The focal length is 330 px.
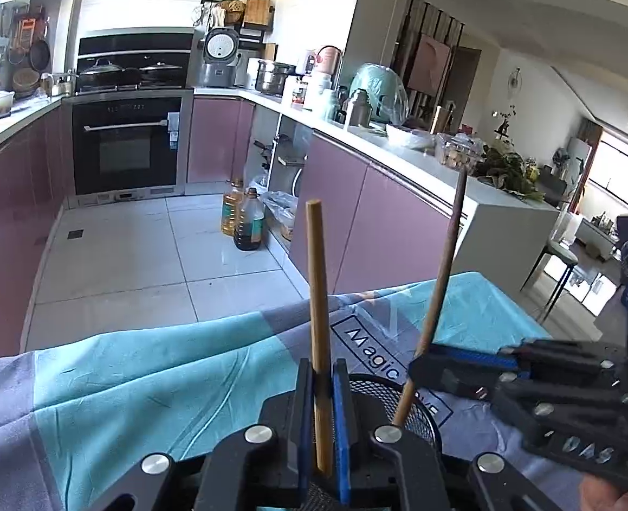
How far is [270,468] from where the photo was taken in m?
0.070

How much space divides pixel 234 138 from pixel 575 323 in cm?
353.2

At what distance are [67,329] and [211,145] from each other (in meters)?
1.545

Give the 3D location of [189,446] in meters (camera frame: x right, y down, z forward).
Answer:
(-0.105, 0.156, 0.232)

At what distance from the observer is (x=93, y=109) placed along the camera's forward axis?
5.310ft

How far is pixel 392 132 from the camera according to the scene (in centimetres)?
109.7

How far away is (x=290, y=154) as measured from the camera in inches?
65.43

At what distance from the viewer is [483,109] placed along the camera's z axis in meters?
3.931

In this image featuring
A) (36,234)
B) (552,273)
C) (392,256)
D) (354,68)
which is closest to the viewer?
(392,256)

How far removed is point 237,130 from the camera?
2.198m

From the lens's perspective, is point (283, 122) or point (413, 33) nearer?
point (283, 122)

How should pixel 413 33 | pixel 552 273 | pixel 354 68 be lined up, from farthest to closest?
pixel 552 273 > pixel 413 33 > pixel 354 68

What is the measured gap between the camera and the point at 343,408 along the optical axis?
0.094 m

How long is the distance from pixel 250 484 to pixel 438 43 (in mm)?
4089

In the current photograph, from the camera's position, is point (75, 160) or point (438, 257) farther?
point (75, 160)

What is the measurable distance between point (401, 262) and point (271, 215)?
1033 mm

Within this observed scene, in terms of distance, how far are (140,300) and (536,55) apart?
200.72 inches

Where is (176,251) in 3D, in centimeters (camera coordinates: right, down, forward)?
(-74.5, -3.2, 170.8)

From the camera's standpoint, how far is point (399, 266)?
3.096 feet

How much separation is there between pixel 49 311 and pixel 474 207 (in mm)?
1643

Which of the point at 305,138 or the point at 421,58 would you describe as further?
the point at 421,58

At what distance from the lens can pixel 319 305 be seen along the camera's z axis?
0.113m

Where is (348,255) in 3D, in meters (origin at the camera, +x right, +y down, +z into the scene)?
(0.122, -0.002, 1.176)
